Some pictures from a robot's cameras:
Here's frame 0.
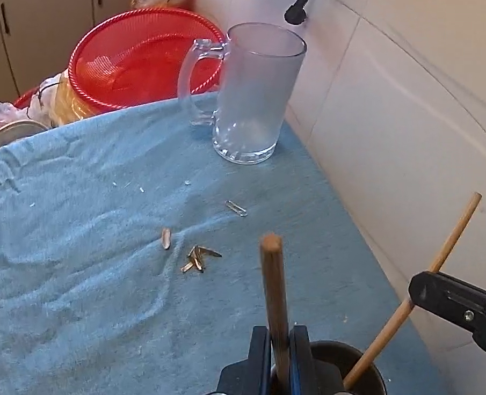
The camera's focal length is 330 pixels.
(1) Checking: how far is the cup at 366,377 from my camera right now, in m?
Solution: 0.174 m.
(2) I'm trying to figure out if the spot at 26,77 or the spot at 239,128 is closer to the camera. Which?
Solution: The spot at 239,128.
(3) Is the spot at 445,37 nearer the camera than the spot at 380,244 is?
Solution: Yes.
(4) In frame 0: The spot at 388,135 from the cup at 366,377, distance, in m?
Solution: 0.348 m.
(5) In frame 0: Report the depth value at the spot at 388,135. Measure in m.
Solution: 0.427 m.
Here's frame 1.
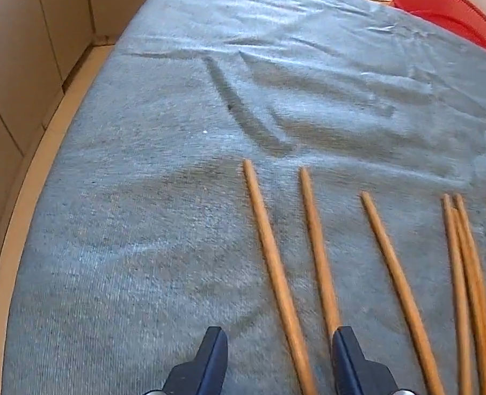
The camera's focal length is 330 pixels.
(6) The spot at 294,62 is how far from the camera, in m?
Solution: 0.266 m.
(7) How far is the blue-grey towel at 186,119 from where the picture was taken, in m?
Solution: 0.217 m.
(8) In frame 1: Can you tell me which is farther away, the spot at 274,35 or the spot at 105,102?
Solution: The spot at 274,35.
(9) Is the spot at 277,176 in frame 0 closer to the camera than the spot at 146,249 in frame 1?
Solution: No.
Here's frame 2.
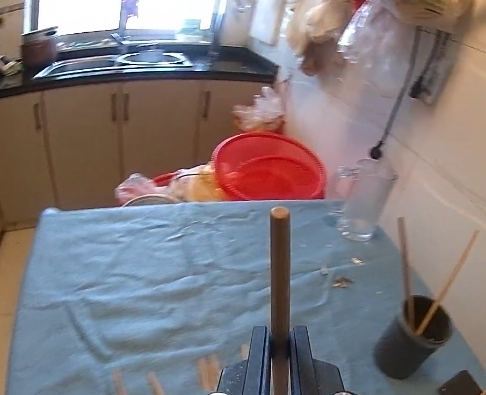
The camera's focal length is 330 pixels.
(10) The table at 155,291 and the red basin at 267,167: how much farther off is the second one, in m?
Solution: 0.648 m.
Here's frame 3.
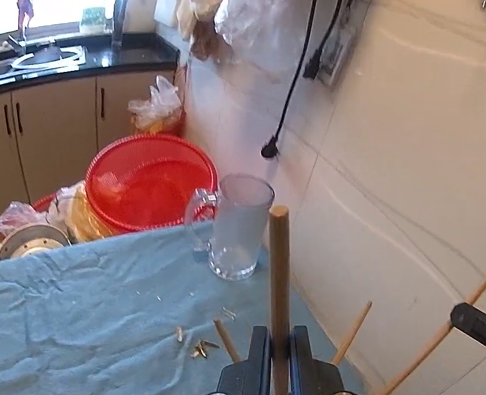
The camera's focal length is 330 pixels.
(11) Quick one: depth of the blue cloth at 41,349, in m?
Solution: 0.349 m.
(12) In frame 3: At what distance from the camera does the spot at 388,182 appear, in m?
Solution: 0.466 m.
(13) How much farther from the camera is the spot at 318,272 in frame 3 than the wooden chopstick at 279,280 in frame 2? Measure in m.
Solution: 0.543 m.
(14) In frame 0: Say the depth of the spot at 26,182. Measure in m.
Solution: 0.336 m.
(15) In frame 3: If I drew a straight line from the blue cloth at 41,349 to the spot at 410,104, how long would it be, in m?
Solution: 0.607 m.
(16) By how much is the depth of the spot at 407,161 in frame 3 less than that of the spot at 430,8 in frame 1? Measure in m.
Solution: 0.277 m.
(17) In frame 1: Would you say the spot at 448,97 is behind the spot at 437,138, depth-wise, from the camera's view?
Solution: Yes.
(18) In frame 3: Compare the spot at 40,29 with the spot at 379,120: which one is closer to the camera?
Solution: The spot at 379,120.
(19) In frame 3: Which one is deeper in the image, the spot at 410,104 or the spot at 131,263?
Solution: The spot at 131,263.
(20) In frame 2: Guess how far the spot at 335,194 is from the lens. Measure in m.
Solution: 1.069 m.
